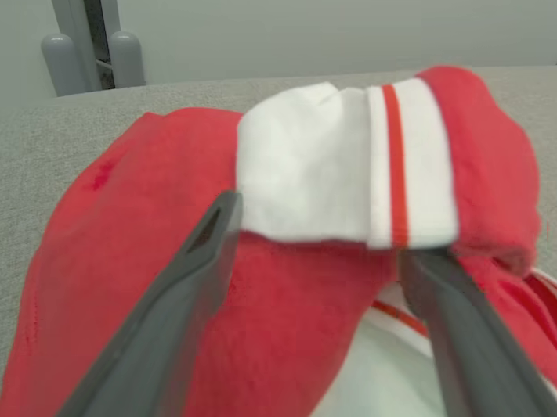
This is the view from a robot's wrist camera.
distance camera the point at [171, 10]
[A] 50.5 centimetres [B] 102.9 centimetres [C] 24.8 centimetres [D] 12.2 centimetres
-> [A] 50.5 centimetres
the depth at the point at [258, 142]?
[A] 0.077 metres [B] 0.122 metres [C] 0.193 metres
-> [B] 0.122 metres
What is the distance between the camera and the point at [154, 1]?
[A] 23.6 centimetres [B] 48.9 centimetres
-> [B] 48.9 centimetres
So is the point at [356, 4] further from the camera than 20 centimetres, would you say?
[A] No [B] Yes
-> [B] Yes
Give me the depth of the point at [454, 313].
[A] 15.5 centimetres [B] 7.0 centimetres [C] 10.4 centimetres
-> [B] 7.0 centimetres
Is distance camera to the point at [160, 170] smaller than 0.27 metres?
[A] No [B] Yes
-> [B] Yes
